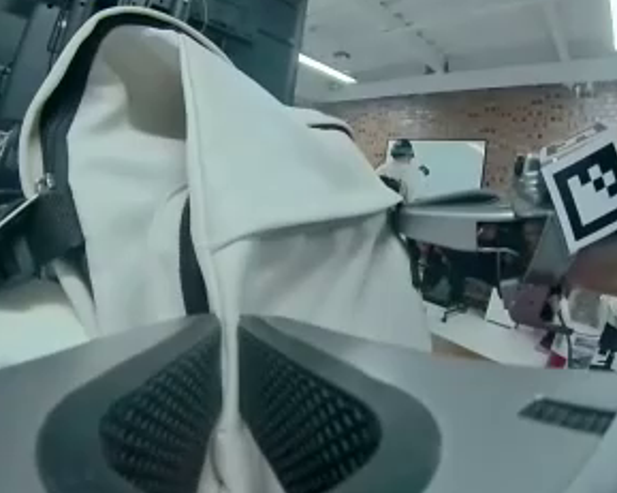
The estimated depth of the spot at pixel [477, 90] from the camera is 3.77 m.
The spot at pixel [389, 105] has a depth from the camera of 4.64 m.
The spot at pixel [457, 35] is at a depth of 3.26 m.
The spot at pixel [370, 146] has a depth from the camera of 4.89 m.
In the real scene, the spot at pixel [389, 105] and the spot at pixel [80, 105] are separated by 5.14 m, point to point.
Along the camera's viewing axis, the spot at pixel [80, 105] is 0.12 m out.
